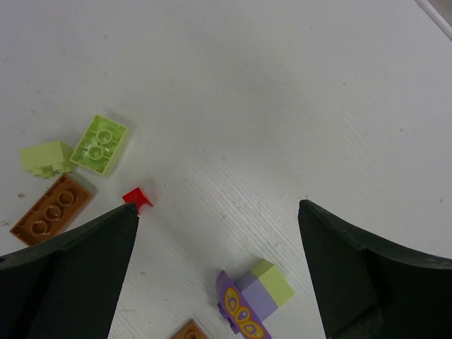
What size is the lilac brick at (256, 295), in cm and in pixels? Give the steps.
Physical size ≈ 3.9 cm
Opposite edges: (243, 276), (270, 314)
Apparent size = √((270 − 243)² + (314 − 276)²) = 47 px
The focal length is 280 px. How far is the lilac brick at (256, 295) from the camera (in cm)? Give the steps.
Depth = focal length × physical size / apparent size = 280 × 3.9 / 47 = 23.2 cm
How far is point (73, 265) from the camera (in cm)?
8.7
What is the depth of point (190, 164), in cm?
27.7
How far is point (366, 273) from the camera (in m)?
0.075
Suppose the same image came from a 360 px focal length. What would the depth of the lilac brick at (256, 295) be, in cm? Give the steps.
Depth = focal length × physical size / apparent size = 360 × 3.9 / 47 = 29.9 cm
